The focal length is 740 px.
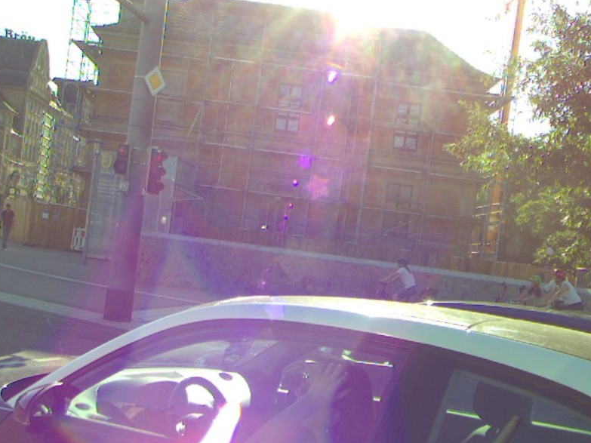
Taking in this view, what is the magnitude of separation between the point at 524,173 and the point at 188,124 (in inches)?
1156

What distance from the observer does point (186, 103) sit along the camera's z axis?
3780 cm

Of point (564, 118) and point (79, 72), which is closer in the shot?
point (564, 118)

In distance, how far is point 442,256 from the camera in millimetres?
34604

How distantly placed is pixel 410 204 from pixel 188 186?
12.8 meters

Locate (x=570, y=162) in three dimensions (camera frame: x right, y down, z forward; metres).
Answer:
(3.37, -0.69, 9.31)

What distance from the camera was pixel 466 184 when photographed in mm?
38515

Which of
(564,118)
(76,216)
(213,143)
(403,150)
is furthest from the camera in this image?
(403,150)

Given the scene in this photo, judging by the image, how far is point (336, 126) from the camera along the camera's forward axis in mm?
37731

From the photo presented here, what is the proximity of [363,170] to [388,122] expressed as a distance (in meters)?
2.67

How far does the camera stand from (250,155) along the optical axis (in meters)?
37.5

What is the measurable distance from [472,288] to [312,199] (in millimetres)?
16977

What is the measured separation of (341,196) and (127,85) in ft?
40.3

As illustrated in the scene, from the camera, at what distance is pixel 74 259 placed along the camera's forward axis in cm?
2814

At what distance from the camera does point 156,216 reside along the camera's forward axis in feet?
95.2

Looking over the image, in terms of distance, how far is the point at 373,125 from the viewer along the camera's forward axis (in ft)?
123

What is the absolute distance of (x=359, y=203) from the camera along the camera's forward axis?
38403 mm

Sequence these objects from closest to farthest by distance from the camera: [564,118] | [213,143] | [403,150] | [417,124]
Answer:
[564,118]
[213,143]
[403,150]
[417,124]

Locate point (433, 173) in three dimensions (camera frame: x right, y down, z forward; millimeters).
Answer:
(6832, -2269, 37403)

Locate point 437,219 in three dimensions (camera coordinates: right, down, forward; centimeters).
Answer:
(726, -4, 3850)

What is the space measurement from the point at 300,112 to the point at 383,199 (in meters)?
6.10

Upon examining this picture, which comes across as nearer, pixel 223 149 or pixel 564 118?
pixel 564 118

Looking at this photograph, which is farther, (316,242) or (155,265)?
(316,242)
